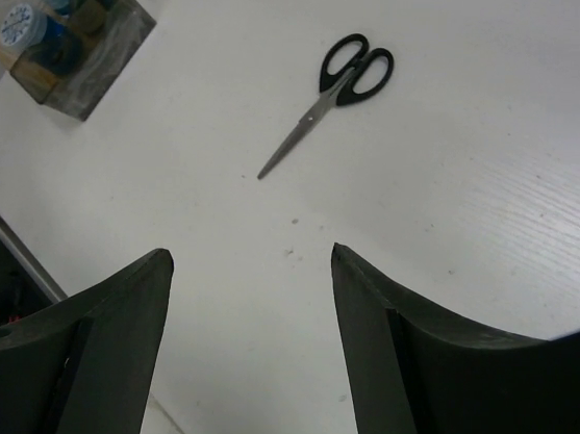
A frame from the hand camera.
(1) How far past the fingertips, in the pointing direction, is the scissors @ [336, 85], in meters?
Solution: 0.23 m ahead.
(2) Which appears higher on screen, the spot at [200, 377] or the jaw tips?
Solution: In the camera image, the jaw tips appear higher than the spot at [200, 377].
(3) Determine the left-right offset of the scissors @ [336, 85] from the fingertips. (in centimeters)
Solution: 7 cm to the right or so.
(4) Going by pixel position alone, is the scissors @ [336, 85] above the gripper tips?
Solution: Yes.
